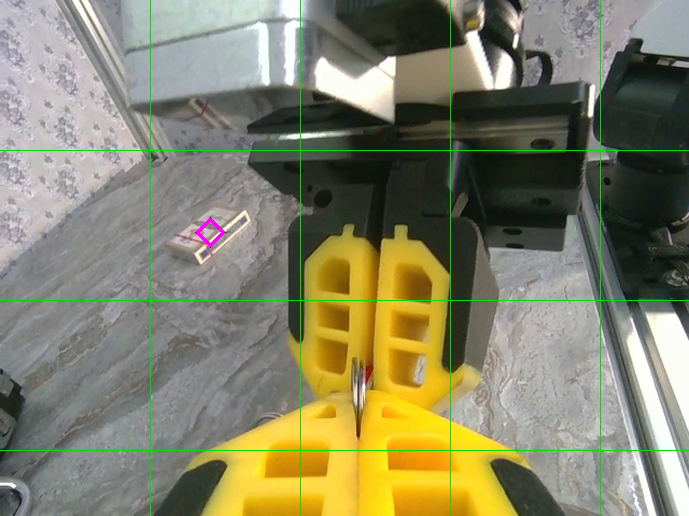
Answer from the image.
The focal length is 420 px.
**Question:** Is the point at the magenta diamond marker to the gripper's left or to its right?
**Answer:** left

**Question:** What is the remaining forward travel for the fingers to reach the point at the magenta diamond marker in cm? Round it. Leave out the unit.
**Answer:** 39

